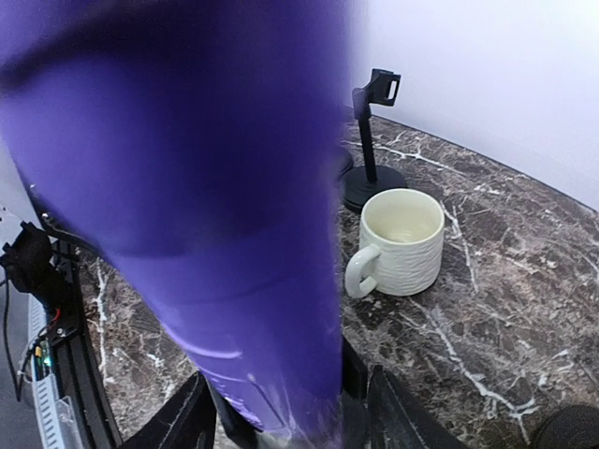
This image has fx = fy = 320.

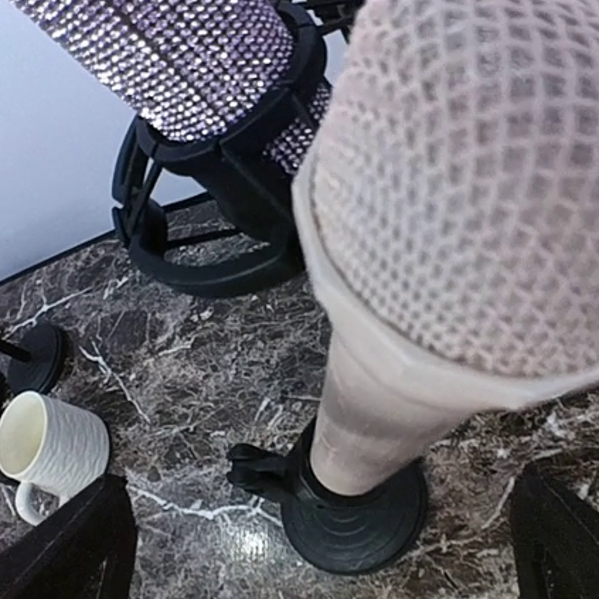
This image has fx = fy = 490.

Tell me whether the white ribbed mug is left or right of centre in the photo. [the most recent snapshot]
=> left
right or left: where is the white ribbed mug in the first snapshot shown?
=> right
